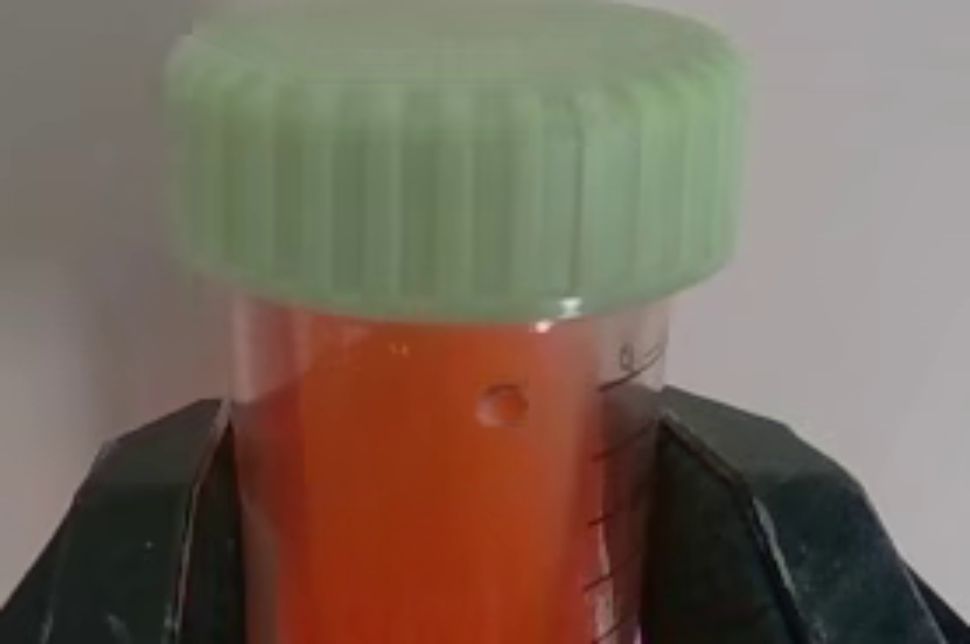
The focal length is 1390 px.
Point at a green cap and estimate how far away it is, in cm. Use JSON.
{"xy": [386, 155], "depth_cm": 7.2}
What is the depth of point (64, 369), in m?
0.116
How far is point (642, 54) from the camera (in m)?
0.082
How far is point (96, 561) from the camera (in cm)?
7.5
